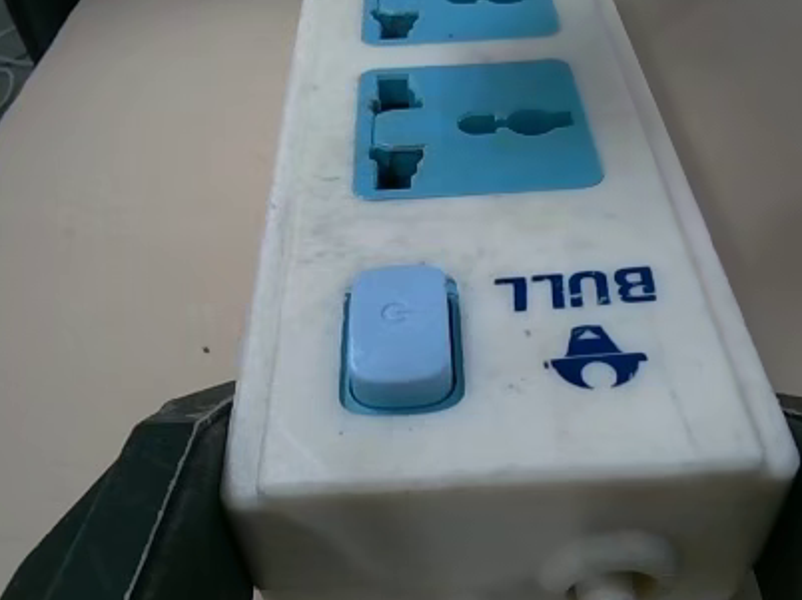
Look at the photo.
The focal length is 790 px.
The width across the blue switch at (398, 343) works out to 11 millimetres.
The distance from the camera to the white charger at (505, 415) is 77 millimetres.
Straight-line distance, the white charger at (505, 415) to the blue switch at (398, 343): 13 millimetres.
